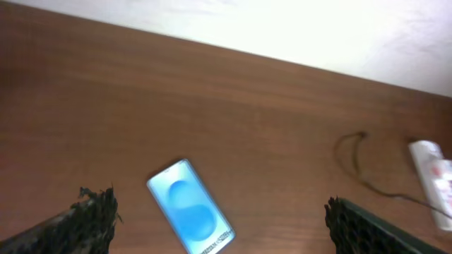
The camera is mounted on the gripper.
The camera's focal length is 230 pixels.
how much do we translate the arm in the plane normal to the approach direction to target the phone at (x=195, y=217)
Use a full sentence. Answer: In the plane at right angles to the fingers, the tool must move to align with the phone at (x=195, y=217) by 5.1 cm to the left and 22.5 cm down.
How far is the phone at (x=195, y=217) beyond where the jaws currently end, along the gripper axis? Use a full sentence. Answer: In the pointing direction, the distance still to close between the jaws and the phone at (x=195, y=217) is 20.0 cm.
